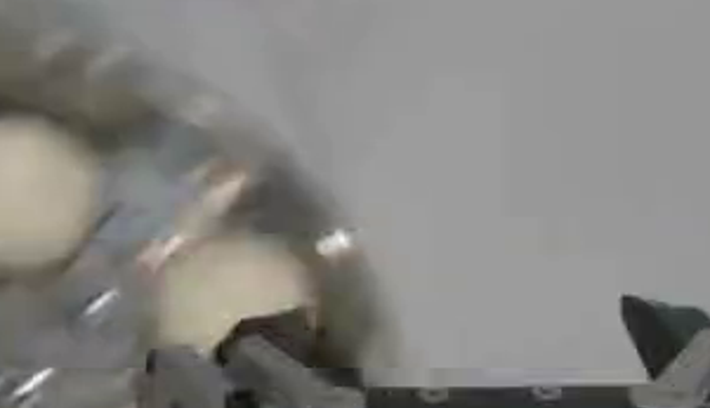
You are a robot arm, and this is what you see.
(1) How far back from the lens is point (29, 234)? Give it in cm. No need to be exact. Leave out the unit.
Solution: 36
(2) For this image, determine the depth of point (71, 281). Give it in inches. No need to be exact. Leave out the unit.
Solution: 15
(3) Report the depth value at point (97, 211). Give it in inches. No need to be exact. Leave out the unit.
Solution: 15
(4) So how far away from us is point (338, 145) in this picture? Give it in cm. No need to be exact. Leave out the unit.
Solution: 78
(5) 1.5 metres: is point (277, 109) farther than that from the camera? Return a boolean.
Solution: false
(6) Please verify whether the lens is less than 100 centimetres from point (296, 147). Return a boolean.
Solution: true
